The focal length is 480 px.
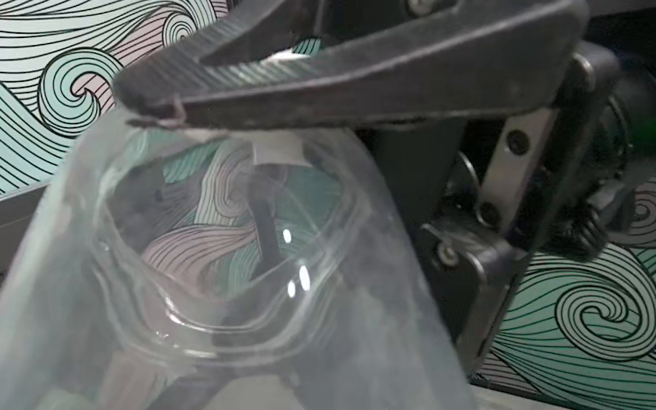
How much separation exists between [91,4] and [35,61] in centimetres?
11.6

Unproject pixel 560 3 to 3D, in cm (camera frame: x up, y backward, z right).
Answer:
(3.5, -9.7, 4.2)

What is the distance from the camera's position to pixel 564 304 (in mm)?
738

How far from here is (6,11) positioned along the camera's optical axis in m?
0.494

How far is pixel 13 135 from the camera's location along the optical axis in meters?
0.510

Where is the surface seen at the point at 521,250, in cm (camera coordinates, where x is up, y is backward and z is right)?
(-1.0, -13.3, 4.6)

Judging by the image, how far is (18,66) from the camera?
0.510 m

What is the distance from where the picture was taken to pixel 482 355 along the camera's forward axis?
0.463ft

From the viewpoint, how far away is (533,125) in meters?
0.118

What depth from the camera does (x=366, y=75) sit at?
0.086 m

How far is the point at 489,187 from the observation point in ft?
0.427

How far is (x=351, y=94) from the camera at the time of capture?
0.087m

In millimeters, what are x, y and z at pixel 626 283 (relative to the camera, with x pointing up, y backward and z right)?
(-87, -697, 358)

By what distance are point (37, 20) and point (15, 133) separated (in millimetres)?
136
